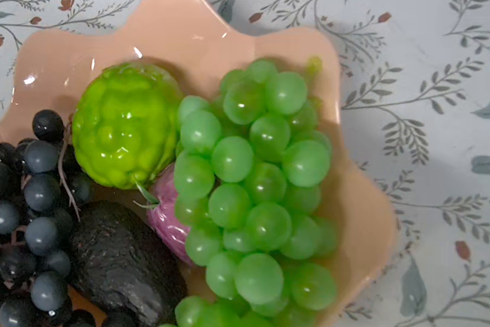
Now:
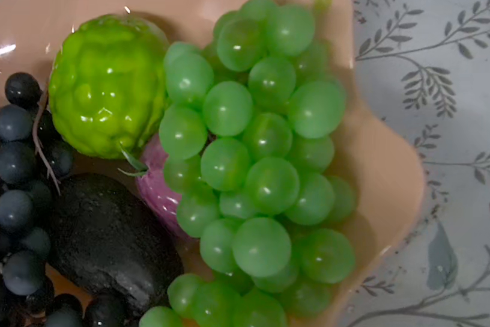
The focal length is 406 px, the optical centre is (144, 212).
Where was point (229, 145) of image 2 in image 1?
[232, 190]
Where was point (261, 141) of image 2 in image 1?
[259, 187]
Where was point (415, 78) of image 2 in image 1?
[394, 128]
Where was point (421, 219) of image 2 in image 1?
[396, 254]
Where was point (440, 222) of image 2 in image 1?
[412, 256]
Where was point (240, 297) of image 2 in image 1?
[238, 318]
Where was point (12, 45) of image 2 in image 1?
[32, 78]
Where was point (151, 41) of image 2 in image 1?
[165, 90]
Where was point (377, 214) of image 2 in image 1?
[356, 251]
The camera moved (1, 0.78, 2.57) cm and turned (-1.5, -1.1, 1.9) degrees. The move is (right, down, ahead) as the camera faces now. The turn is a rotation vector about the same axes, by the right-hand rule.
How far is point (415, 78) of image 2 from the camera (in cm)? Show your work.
In image 1: (394, 128)
Lens distortion: small, but non-square pixels can throw off triangulation
Depth ≈ 21.6 cm
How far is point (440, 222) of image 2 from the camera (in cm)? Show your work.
In image 1: (412, 256)
Lens distortion: small
Without the rotation = (412, 256) rotated by (1.5, 1.1, -1.9) degrees = (424, 237)
Parallax in x = 424 - 440 = -16 px
Pixels from centre = 424 - 144 = 280 px
Depth = (focal length · move right - pixels from centre · move ahead) / parallax = (406 · 1 - 280 · 2.57) / (-16) = (406 - 719.6) / (-16) = -313.6 / (-16) = 19.6 cm
